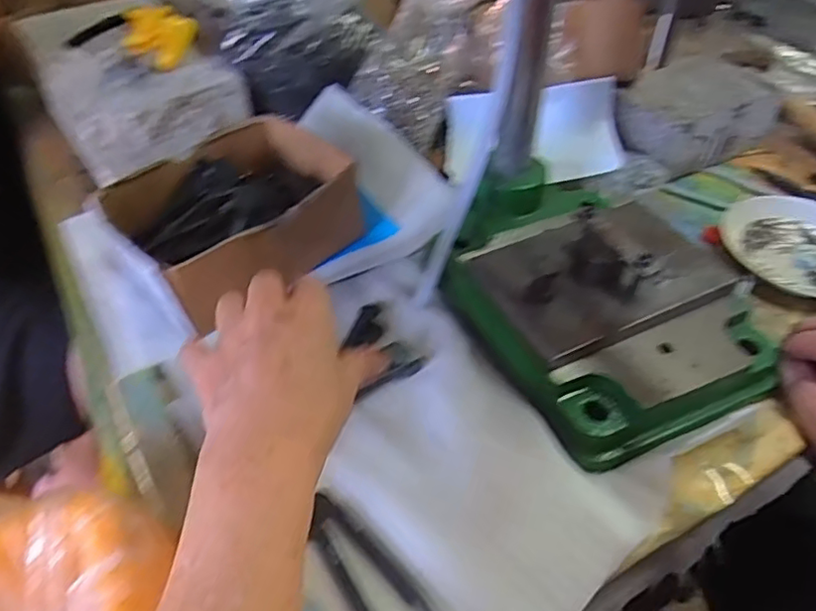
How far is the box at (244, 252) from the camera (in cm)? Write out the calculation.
Endpoints: (163, 276), (353, 161)
True size ≈ 16.6 cm
Apparent size = √((353 - 163)² + (276 - 161)²) = 222 px
Focal length ≈ 610 px
Distance from the camera = focal length · true size / apparent size = 610 · 16.6 / 222 = 45.6 cm
